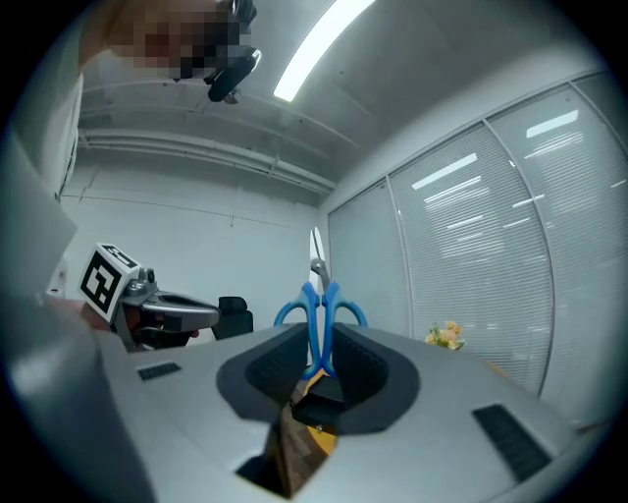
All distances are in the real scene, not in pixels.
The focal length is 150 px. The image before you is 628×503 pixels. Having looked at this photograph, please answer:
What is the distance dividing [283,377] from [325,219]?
7.831 ft

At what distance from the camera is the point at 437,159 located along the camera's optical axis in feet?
3.17

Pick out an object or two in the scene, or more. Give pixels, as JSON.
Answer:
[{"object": "scissors", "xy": [319, 312]}]

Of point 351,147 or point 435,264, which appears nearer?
point 435,264

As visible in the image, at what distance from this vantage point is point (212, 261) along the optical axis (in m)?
1.60

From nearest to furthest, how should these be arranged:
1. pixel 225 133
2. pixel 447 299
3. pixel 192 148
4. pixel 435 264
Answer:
pixel 447 299 → pixel 435 264 → pixel 192 148 → pixel 225 133

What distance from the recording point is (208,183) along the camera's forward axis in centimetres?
172.6

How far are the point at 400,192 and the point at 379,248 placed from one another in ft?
2.00

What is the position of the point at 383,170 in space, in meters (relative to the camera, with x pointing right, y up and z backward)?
(0.762, 0.924, -1.495)

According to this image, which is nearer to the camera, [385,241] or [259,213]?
[385,241]

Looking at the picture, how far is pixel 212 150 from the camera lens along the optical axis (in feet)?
4.59

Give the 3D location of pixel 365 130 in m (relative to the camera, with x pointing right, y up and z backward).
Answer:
(0.700, 1.735, -1.723)

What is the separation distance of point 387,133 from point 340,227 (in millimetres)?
1372

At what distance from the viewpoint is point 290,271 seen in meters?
2.12

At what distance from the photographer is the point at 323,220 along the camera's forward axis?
242.3 cm

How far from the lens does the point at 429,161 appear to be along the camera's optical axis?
1035 millimetres

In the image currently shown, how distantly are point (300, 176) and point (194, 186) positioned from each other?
152.7 cm

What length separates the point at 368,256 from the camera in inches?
62.60
